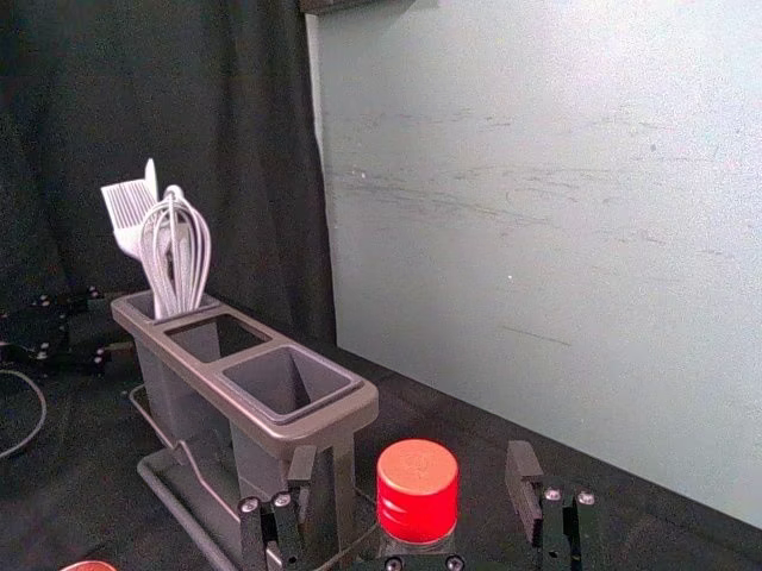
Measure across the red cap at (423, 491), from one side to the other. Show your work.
Real size ≈ 2.9 cm
Edges: (376, 491), (458, 491)
Size in the image = 458 - 376 = 82 px
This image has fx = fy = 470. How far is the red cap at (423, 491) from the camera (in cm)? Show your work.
Distance = focal length × real size / size in the image = 470 × 2.9 / 82 = 16.6 cm
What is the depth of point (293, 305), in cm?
103.7
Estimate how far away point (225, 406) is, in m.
0.230
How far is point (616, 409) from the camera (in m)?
0.701
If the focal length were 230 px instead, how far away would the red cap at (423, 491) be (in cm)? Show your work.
Distance = focal length × real size / size in the image = 230 × 2.9 / 82 = 8.1 cm
